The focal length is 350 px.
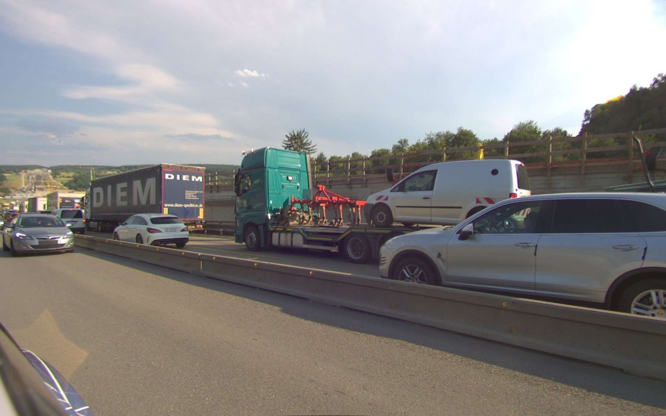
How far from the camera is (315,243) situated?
10809mm

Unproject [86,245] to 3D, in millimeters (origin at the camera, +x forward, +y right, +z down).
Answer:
(14560, -10146, 1607)

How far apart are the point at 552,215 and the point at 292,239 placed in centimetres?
804

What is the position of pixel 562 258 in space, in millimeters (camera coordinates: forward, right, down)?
(4224, 2866, 615)

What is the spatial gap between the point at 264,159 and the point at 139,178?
12.5 m

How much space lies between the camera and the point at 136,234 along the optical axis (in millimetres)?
13552

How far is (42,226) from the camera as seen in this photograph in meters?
13.6

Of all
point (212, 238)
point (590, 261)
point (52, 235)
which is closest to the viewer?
point (590, 261)

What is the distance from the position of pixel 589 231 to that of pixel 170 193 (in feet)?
62.3

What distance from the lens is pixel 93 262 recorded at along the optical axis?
10684 millimetres

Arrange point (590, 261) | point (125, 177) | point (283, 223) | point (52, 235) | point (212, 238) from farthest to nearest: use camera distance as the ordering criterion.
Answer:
point (125, 177) > point (212, 238) > point (52, 235) > point (283, 223) > point (590, 261)

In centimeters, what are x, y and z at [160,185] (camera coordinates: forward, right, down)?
(1884, -913, -110)

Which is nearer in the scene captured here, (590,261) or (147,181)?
(590,261)

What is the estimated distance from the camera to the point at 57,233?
13.4 m

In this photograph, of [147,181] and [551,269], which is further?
[147,181]

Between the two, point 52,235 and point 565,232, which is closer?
point 565,232

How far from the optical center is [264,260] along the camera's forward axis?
10689 millimetres

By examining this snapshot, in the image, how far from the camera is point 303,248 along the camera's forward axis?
1122cm

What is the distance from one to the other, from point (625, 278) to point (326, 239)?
7462 millimetres

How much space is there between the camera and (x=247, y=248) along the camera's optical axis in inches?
511

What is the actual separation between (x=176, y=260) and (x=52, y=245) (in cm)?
777

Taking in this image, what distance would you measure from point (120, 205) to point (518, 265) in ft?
81.2

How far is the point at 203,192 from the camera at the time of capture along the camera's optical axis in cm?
2028
